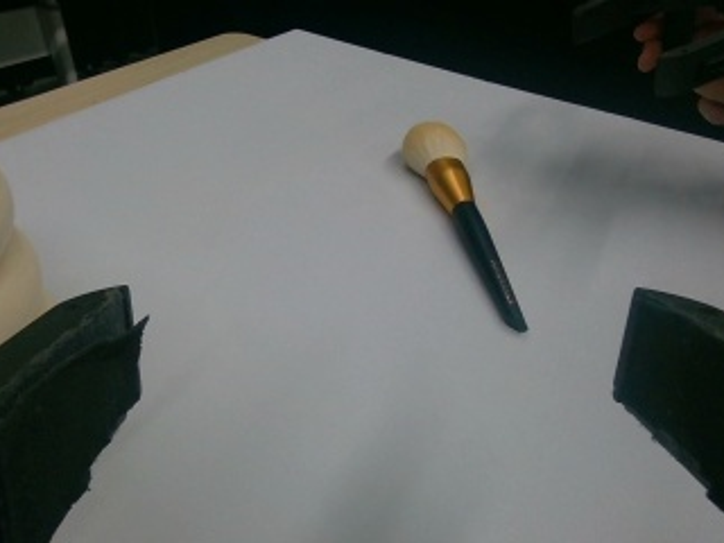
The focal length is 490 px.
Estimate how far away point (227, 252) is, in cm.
28.2
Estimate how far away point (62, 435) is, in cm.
6.4
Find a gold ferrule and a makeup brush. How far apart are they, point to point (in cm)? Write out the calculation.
Gold ferrule: pixel (446, 175), depth ≈ 32.9 cm
Makeup brush: pixel (433, 145), depth ≈ 34.5 cm
Gap in the image plane ≈ 2.5 cm
Depth gap = 34.5 - 32.9 = 1.6 cm
Straight-line distance = √(gap in the image plane² + depth gap²) = √(2.5² + 1.6²) = 3.0 cm
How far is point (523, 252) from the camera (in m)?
0.309
